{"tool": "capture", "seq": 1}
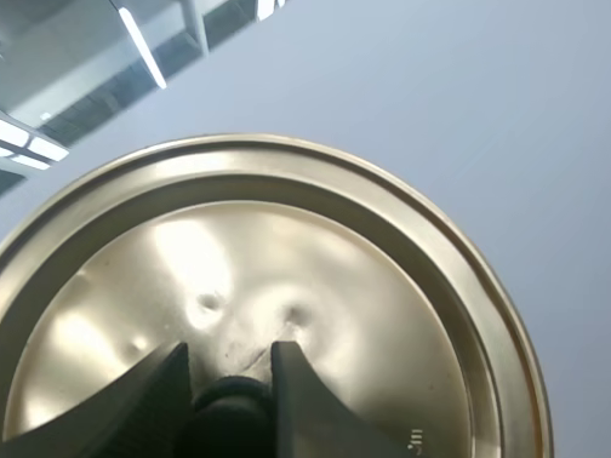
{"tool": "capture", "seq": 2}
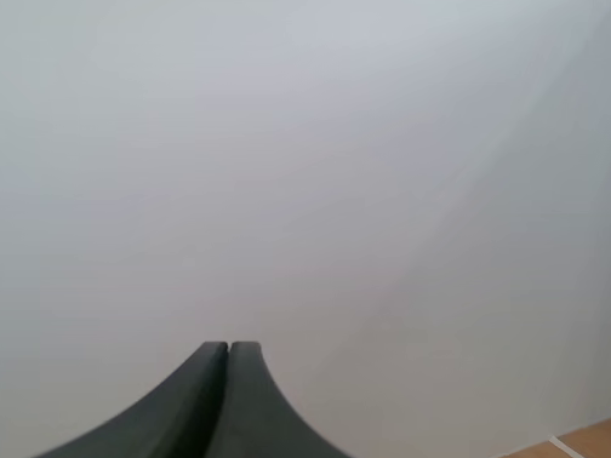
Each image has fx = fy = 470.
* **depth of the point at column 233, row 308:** 558 millimetres
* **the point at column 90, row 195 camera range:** 501 millimetres
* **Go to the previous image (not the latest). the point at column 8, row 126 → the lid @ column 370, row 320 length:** 253 millimetres
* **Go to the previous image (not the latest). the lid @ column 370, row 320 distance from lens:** 140 millimetres
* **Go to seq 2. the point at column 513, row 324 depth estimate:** 658 millimetres
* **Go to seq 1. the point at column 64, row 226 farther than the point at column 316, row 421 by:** 57 millimetres
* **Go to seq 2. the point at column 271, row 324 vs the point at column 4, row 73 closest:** the point at column 4, row 73
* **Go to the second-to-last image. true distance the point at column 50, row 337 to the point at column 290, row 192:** 85 millimetres
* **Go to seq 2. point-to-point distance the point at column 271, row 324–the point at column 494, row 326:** 310 millimetres
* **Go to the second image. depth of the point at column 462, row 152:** 614 millimetres
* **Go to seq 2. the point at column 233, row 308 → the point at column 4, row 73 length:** 350 millimetres
